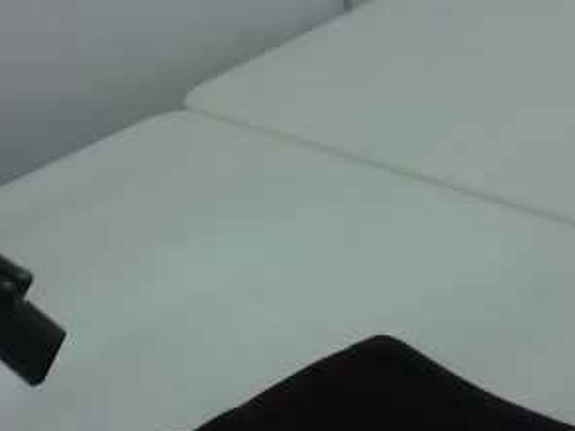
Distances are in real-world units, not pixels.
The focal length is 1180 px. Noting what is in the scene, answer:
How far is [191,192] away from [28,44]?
0.189 metres

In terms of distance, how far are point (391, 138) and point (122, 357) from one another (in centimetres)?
22.8

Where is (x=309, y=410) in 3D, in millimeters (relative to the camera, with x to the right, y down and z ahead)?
(9, 77, 468)

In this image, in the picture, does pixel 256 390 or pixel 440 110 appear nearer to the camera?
pixel 256 390

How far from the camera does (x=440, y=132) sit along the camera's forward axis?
2.229 feet

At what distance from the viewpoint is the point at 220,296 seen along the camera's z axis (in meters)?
0.569

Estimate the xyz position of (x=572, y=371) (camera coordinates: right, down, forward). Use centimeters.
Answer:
(10.6, 5.8, 45.1)

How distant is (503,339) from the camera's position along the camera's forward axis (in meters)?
0.480

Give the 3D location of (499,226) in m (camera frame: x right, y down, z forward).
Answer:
(0.099, 0.005, 0.564)

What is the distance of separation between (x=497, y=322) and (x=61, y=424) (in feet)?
0.619

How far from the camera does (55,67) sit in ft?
2.675

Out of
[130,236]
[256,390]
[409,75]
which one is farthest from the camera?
[409,75]

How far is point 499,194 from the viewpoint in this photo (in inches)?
23.34

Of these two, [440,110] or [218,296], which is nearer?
[218,296]

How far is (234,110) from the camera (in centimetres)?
79.5

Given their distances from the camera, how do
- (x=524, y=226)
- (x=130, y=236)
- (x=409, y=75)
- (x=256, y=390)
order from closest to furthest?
(x=256, y=390)
(x=524, y=226)
(x=130, y=236)
(x=409, y=75)

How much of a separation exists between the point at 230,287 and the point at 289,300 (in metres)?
0.039

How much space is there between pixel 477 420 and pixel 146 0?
493 millimetres

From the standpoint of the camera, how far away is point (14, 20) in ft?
2.593

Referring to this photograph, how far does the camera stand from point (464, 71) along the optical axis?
0.751 meters

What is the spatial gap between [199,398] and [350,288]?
0.093m

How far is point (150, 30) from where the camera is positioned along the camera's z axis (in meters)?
0.848

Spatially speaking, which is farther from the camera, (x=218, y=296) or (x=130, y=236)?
(x=130, y=236)
